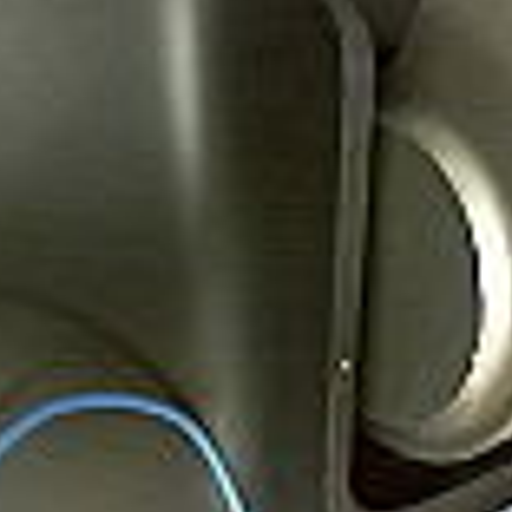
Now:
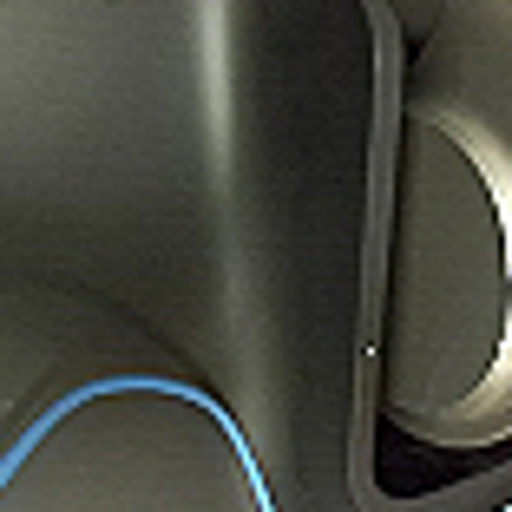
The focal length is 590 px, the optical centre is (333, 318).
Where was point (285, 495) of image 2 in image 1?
[259, 509]
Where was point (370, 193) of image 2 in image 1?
[343, 205]
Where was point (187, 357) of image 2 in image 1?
[157, 373]
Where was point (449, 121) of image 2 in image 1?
[423, 132]
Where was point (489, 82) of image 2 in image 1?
[461, 92]
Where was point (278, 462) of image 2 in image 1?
[253, 476]
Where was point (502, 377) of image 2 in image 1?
[476, 391]
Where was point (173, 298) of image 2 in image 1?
[144, 311]
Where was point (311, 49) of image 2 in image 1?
[282, 58]
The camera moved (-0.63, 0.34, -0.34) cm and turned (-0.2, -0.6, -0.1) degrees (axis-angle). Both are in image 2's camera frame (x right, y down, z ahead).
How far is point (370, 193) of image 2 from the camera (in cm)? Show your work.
Match in image 1: (343, 205)
Lens distortion: small
Corrected for the turn = (343, 205) rotated by (0.2, 0.6, 0.1) degrees = (349, 203)
Parallax in x = 349 - 370 = -21 px
Pixels from centre = 349 - 333 = 16 px
Depth = (focal length * move right - pixels from centre * move ahead) / parallax = (590 * (-0.63) - 16 * (-0.34)) / (-21) = (-371.7 - (-5.44)) / (-21) = -366.26 / (-21) = 17.4 cm
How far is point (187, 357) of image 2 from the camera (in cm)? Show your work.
Match in image 1: (157, 373)
Lens distortion: small
Corrected for the turn = (157, 373) rotated by (0.2, 0.6, 0.1) degrees = (164, 370)
Parallax in x = 164 - 187 = -23 px
Pixels from centre = 164 - 333 = -169 px
Depth = (focal length * move right - pixels from centre * move ahead) / parallax = (590 * (-0.63) - (-169) * (-0.34)) / (-23) = (-371.7 - 57.46) / (-23) = -429.16 / (-23) = 18.7 cm
